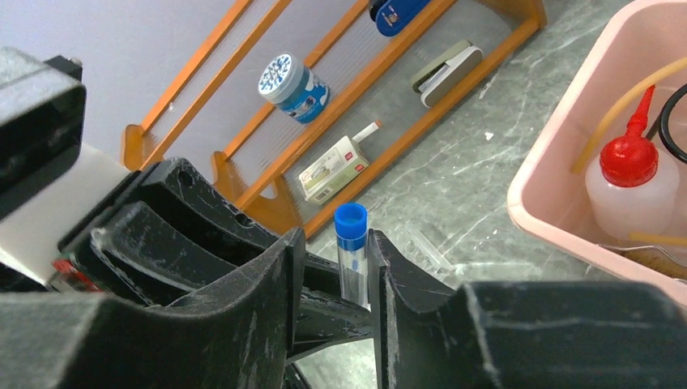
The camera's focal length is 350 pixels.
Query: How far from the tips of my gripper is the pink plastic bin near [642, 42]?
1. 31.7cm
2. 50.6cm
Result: 1
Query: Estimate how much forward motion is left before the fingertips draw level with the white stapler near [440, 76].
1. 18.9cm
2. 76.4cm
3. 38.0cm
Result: 3
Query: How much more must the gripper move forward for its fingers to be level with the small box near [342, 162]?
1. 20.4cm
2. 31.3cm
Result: 2
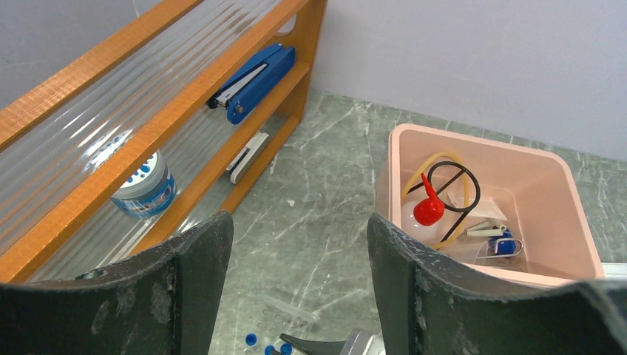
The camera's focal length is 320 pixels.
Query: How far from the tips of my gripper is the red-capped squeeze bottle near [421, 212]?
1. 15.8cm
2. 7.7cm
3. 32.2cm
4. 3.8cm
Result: 3
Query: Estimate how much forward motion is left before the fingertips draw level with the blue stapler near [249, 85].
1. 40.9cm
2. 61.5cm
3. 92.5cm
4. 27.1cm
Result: 4
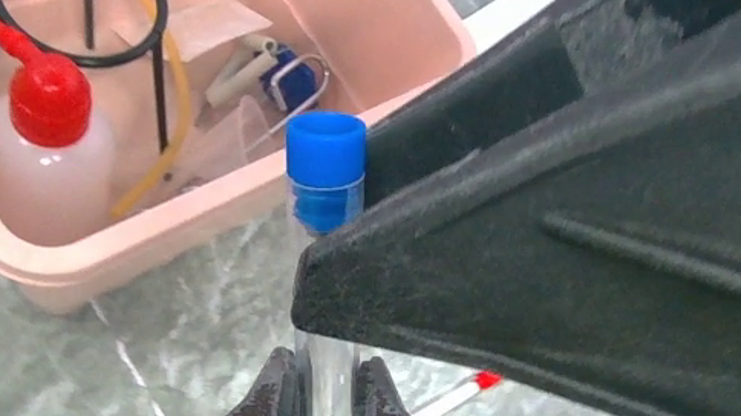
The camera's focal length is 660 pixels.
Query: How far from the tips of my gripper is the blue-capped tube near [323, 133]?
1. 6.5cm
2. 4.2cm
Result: 1
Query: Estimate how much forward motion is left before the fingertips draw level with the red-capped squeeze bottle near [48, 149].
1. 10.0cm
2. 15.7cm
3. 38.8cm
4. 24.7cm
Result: 2
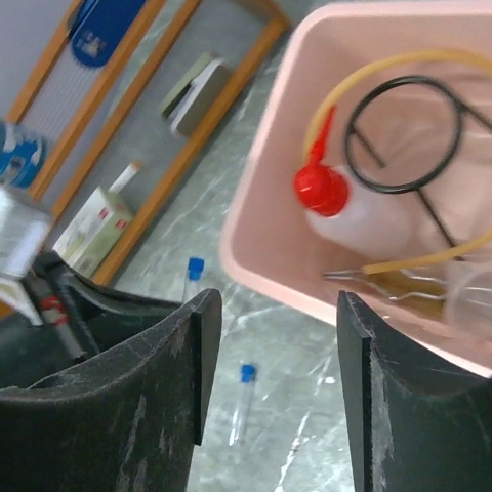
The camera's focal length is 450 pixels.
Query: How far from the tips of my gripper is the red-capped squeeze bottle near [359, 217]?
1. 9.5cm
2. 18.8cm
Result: 2
